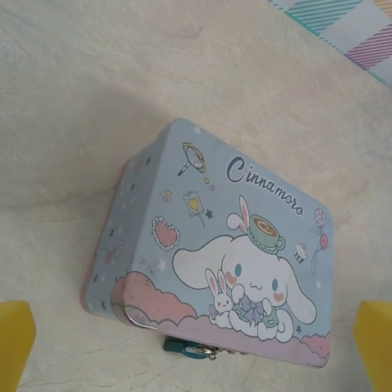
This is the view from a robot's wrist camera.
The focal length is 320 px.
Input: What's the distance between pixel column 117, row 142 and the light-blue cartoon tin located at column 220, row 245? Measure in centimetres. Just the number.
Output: 13
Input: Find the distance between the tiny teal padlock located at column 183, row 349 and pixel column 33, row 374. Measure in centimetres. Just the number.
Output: 10
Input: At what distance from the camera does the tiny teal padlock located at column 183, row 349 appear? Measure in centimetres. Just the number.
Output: 22
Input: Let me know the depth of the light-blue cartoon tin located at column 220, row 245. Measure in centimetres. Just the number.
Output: 20
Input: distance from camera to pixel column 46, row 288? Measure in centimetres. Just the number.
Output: 20
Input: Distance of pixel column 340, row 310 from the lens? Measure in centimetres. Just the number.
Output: 38
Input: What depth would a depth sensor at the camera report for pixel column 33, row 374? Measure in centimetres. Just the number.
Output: 19
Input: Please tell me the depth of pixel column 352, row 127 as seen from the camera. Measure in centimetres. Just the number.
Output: 53
